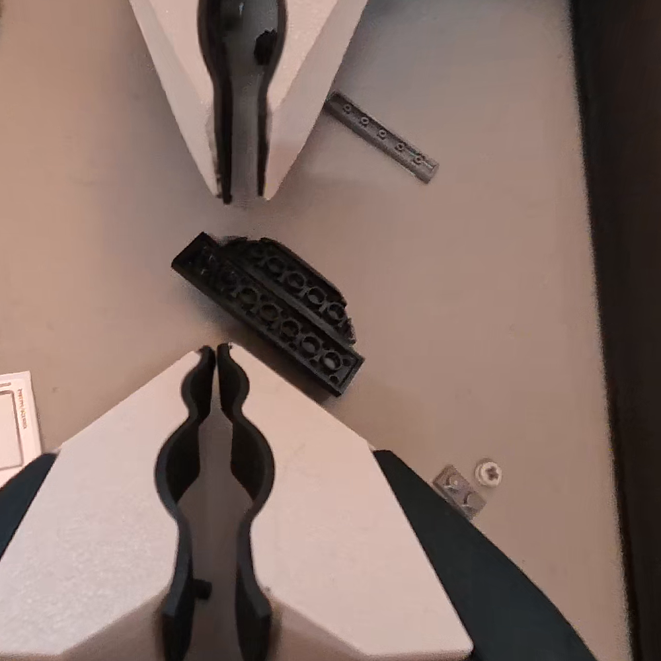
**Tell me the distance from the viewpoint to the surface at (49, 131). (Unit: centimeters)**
17.4 centimeters.

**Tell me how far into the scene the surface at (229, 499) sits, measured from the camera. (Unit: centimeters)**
15.3 centimeters.

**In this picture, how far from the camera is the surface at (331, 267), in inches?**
7.6 inches.

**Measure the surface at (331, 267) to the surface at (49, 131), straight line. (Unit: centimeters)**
10.6 centimeters.

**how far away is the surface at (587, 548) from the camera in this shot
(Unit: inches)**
7.4 inches.

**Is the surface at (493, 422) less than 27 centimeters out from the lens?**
Yep.

